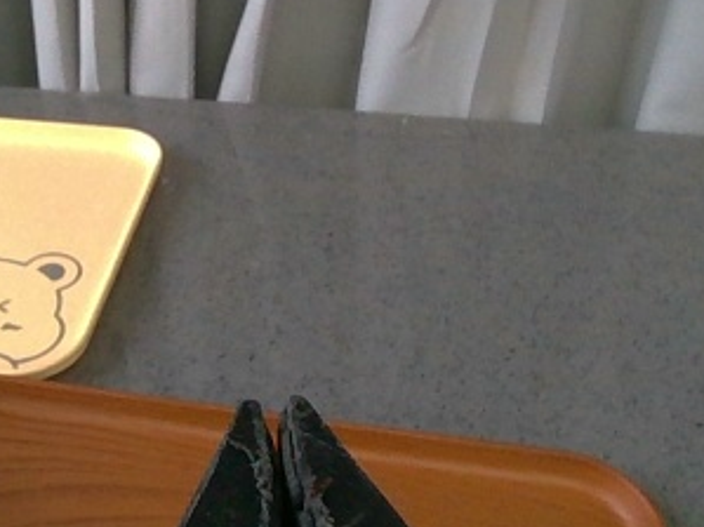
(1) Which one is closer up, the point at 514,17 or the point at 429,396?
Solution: The point at 429,396
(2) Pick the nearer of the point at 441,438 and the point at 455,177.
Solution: The point at 441,438
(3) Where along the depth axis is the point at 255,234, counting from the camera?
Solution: 0.531 m
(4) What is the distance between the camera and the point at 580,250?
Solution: 0.545 m
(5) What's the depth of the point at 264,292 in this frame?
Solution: 0.489 m
